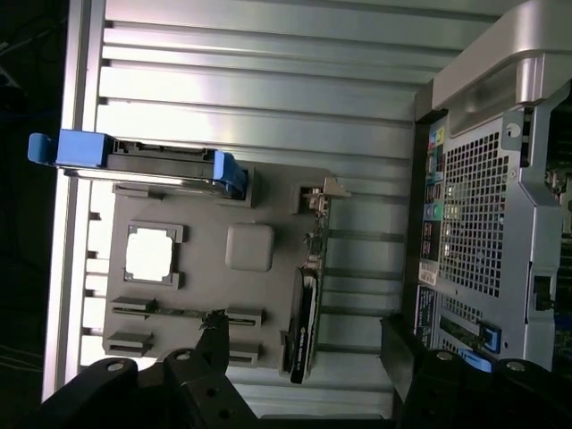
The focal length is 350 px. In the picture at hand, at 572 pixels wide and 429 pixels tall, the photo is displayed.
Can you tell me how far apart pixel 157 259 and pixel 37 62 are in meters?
1.247

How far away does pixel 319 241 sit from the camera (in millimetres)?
289

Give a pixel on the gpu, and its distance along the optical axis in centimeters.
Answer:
(307, 313), 28.3 centimeters

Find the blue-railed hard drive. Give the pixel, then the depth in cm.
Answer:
[143, 165], 20.8 cm

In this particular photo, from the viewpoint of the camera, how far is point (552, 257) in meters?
0.198

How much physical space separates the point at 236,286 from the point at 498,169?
25.0 centimetres

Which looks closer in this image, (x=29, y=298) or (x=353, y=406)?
(x=353, y=406)

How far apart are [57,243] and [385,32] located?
0.405 meters

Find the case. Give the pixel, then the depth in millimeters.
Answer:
(473, 206), 262 millimeters

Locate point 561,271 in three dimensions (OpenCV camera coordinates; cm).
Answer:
(27.6, 5.2, 34.7)

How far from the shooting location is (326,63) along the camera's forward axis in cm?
36.4

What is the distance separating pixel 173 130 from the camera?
0.364 meters

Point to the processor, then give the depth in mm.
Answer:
(149, 253), 341 mm

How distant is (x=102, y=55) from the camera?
1.191 ft

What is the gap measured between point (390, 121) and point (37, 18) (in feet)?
4.554

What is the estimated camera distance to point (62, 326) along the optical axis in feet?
1.188

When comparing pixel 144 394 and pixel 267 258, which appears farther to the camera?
pixel 267 258

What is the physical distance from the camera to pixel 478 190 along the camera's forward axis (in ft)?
0.849

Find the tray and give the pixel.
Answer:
[206, 215]

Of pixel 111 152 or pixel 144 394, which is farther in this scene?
pixel 111 152

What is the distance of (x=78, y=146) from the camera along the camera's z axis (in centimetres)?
20.2

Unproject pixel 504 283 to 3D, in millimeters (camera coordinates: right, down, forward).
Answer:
(138, 41, 218)
